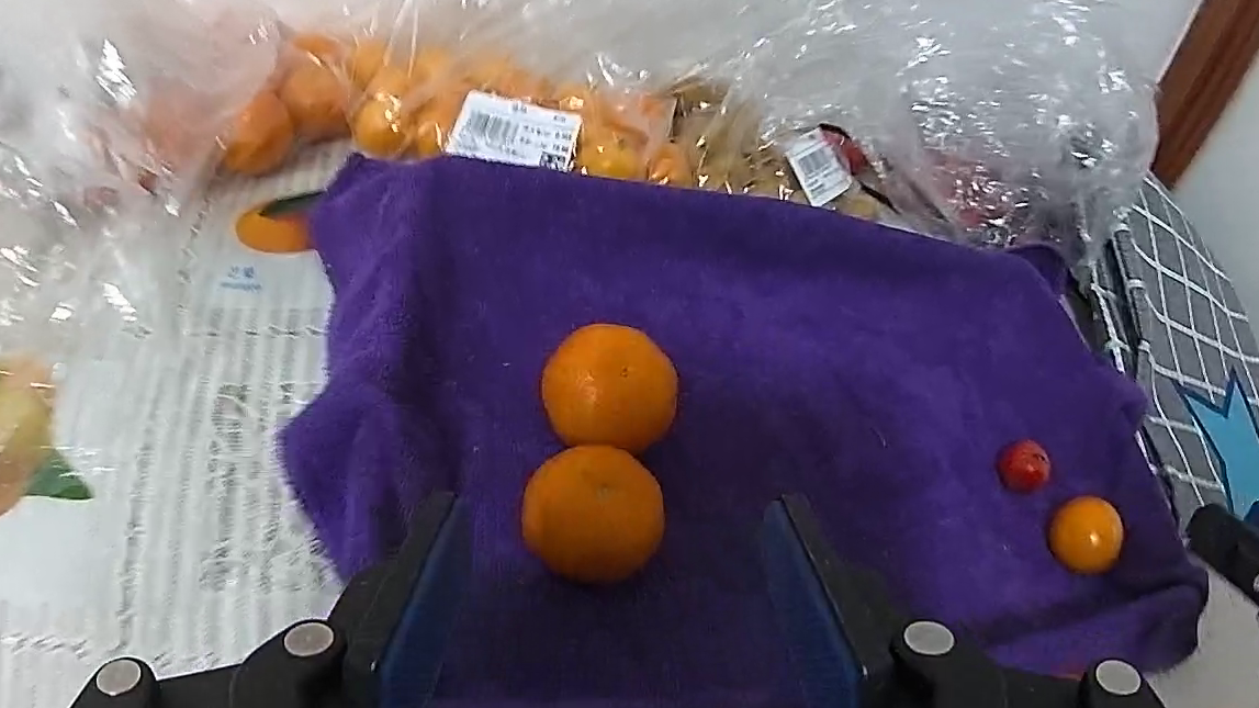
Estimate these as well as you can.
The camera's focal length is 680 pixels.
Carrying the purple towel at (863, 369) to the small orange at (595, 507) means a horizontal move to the left in the frame.
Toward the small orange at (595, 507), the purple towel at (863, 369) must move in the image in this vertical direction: down.
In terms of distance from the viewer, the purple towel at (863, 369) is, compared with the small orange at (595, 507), farther.
